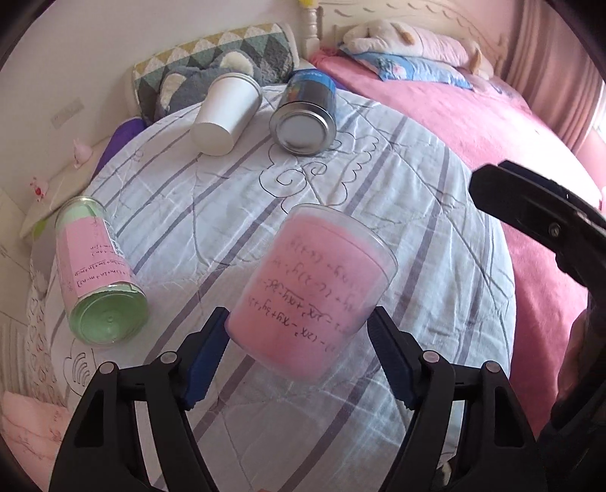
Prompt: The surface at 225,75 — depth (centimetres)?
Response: Approximately 21.7 cm.

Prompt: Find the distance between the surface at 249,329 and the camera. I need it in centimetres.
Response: 9.1 cm, roughly.

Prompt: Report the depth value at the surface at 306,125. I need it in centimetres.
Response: Its depth is about 19.5 cm.

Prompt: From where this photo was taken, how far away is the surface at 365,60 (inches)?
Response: The depth is 28.4 in.

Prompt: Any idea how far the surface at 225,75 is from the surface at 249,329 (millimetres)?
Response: Estimated: 285 mm.

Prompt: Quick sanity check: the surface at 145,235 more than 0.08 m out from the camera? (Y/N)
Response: Y

